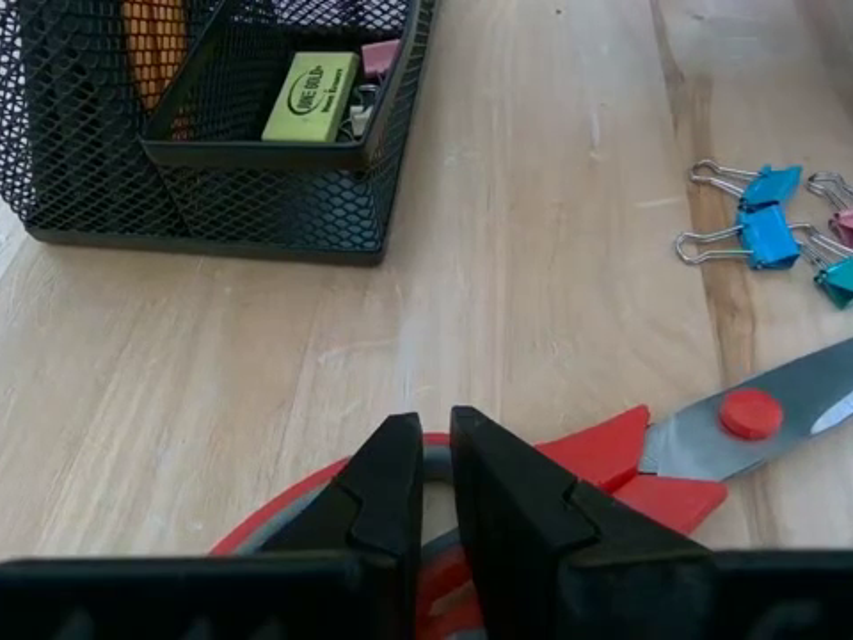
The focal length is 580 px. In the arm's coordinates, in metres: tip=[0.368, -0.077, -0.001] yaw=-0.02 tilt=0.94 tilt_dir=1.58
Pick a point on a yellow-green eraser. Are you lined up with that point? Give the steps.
Yellow-green eraser: pixel (311, 93)
Going straight down, the gripper lands at: (428, 461)
Gap right in the picture ≈ -0.032 m
Gap up in the picture ≈ 0.123 m
Picture right, in the arm's axes = (cos(yaw), sin(yaw)) = (cos(-0.02), sin(-0.02)) = (1.000, -0.020)
Picture up, in the arm's axes = (-sin(yaw), cos(yaw)) = (0.020, 1.000)
Move = gap right × picture right + gap up × picture up = -0.032 × (1.000, -0.020) + 0.123 × (0.020, 1.000) = (-0.030, 0.124) m
New position = tip + move = (0.368, -0.077) + (-0.030, 0.124) = (0.338, 0.047) m
Length of the move = √((-0.030)² + 0.124²) = 0.128 m
Lined up (within 0.02 m)? 0.128 ≥ 0.02, so no
